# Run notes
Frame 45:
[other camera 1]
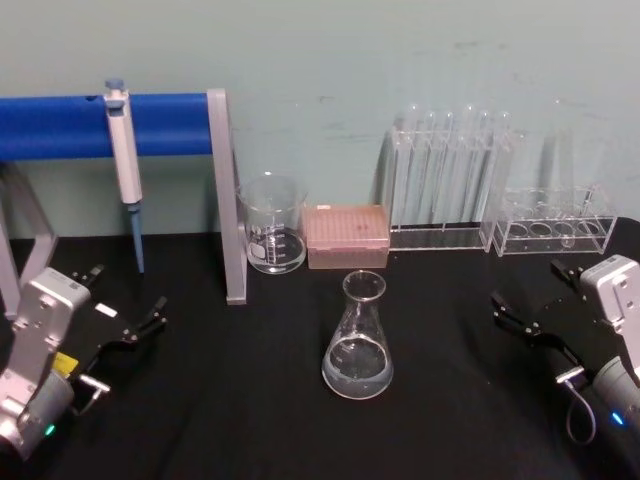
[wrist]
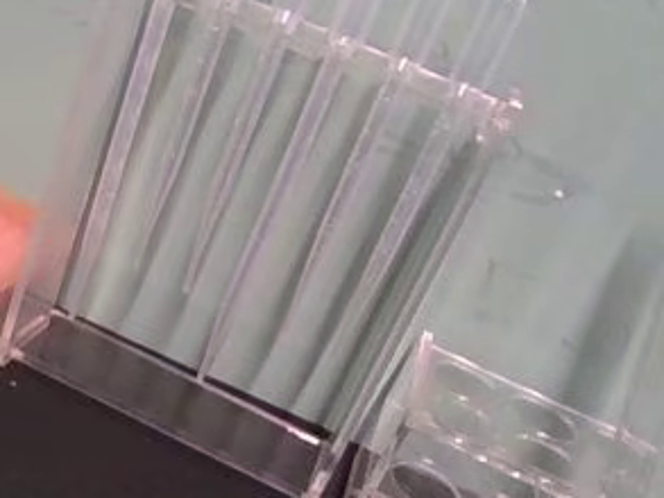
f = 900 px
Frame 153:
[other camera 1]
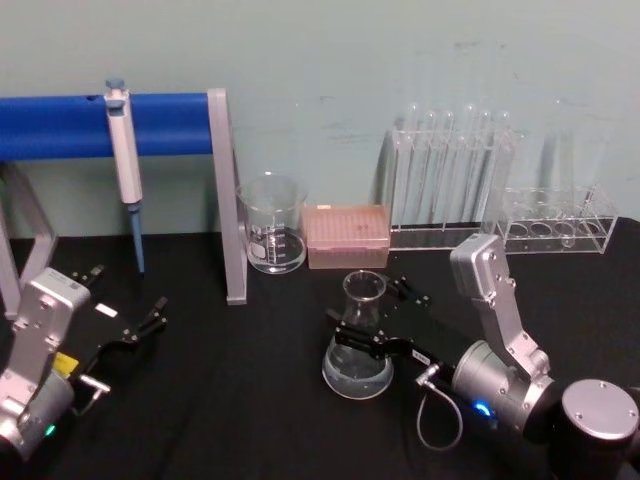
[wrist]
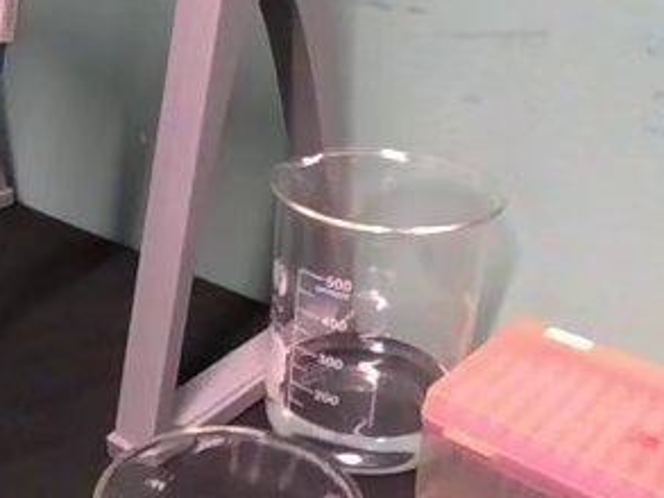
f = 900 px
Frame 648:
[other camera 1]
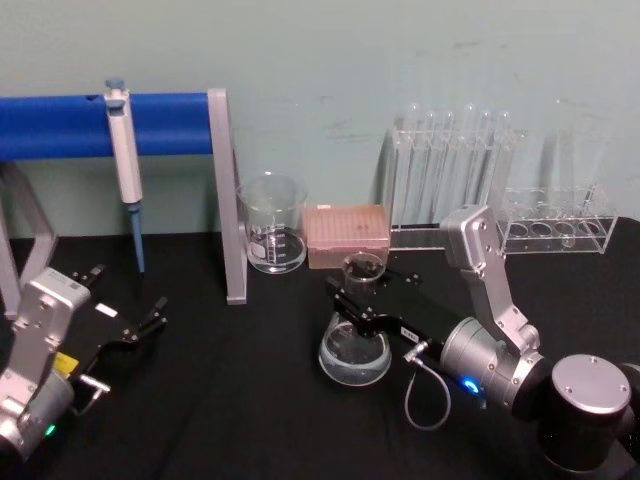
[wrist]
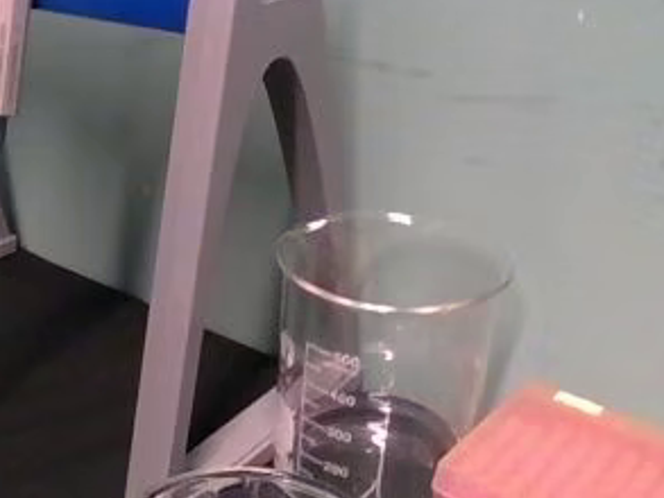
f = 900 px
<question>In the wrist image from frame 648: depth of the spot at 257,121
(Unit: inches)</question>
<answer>17.9 inches</answer>
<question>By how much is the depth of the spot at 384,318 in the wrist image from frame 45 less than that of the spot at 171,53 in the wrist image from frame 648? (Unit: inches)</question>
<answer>2.8 inches</answer>
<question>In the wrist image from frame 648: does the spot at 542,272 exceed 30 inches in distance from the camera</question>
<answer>No</answer>
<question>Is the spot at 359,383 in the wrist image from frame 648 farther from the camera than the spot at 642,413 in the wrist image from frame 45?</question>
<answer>No</answer>
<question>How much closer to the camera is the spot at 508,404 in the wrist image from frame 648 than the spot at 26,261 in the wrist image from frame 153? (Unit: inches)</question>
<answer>5.7 inches</answer>
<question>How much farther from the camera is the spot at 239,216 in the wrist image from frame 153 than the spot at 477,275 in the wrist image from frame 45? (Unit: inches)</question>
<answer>4.0 inches</answer>
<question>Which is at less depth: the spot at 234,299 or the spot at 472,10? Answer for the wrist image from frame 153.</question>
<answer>The spot at 472,10</answer>
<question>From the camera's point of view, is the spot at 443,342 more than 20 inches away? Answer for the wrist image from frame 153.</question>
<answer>No</answer>
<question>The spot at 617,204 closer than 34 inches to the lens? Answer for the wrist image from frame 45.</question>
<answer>Yes</answer>
